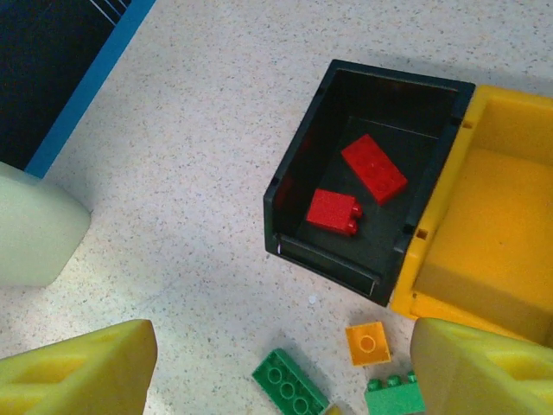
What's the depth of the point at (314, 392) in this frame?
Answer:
around 28.5 centimetres
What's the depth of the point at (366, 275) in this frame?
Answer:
around 27.1 centimetres
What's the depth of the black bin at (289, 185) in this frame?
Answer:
around 30.1 centimetres
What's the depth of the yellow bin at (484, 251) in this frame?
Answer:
around 28.4 centimetres
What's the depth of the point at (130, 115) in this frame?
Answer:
around 48.9 centimetres
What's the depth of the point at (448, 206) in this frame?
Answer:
around 30.0 centimetres
